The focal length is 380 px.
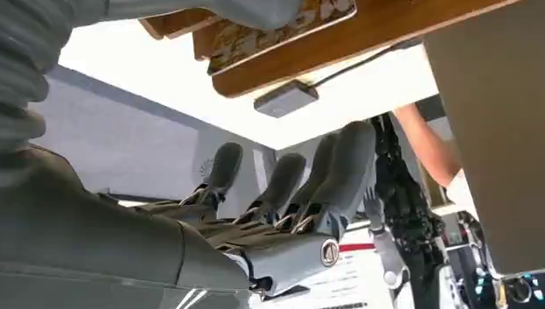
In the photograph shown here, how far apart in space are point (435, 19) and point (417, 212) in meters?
2.121

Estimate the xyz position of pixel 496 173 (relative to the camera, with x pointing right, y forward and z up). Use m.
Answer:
(0.152, 0.244, -0.013)

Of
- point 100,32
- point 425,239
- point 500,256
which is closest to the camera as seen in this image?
point 500,256

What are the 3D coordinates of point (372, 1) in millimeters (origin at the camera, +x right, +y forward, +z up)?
(43, 158, 66)

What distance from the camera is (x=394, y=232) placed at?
1.991 m

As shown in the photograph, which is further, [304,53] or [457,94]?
[457,94]

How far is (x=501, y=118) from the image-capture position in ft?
0.847

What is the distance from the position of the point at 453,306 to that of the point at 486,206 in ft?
6.423

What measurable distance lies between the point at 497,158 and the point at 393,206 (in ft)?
6.319

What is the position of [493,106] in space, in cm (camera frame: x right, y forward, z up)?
(16.3, 26.5, 3.5)

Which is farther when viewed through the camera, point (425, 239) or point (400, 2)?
point (425, 239)

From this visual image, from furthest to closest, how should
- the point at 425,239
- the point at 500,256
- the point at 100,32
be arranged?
the point at 425,239 > the point at 100,32 > the point at 500,256

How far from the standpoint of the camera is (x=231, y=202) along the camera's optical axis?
1.487m

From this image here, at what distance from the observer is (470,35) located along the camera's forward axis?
0.302 m

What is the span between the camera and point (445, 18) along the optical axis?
0.142 meters

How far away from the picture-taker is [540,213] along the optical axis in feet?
0.724

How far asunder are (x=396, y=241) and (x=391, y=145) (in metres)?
0.641

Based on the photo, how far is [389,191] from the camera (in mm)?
2122

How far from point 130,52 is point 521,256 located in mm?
364

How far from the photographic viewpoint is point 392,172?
2.188m

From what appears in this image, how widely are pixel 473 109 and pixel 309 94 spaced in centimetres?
23.5

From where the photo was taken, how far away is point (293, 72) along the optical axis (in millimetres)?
165
